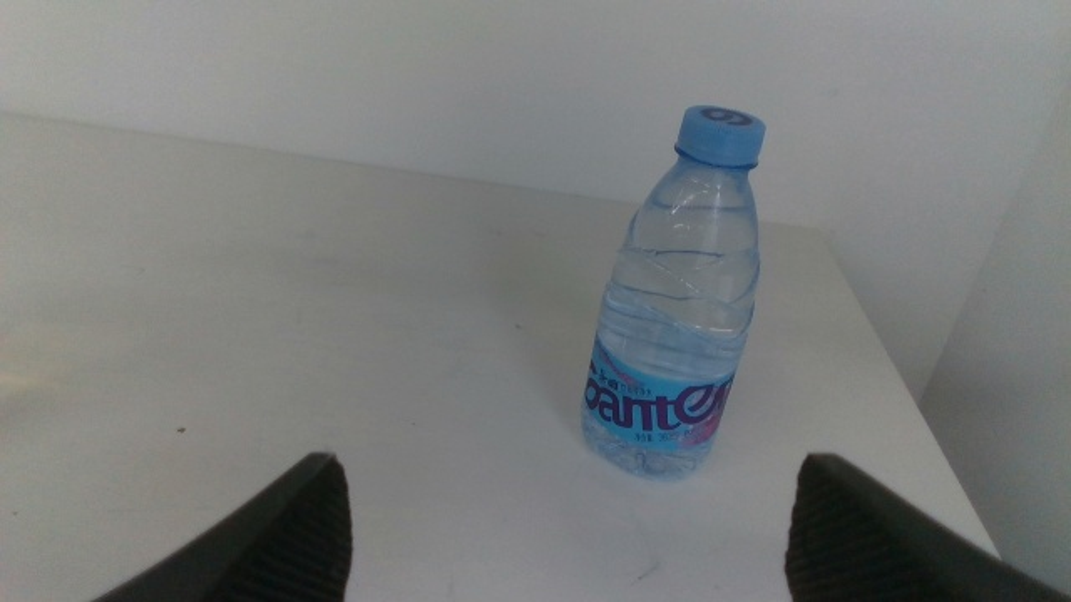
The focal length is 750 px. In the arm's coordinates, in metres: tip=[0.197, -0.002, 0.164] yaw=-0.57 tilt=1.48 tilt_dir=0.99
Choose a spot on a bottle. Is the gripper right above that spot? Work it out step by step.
Bottle: at (678, 298)
Going straight down, the gripper lands: below the picture
Error right in the picture ~ 0.055 m
Error up in the picture ~ 0.179 m
Picture right, in the arm's axes = (cos(yaw), sin(yaw)) = (cos(-0.57), sin(-0.57)) = (0.842, -0.540)
Picture up, in the arm's axes = (-sin(yaw), cos(yaw)) = (0.540, 0.842)
Move = error right * picture right + error up * picture up = 0.055 * (0.842, -0.540) + 0.179 * (0.540, 0.842) = (0.143, 0.121) m
Goal = tip + move = (0.197, -0.002) + (0.143, 0.121) = (0.340, 0.119) m
Length of the move = sqrt(0.143**2 + 0.121**2) = 0.187 m
Lined up (within 0.02 m)? 0.187 >= 0.02, so no
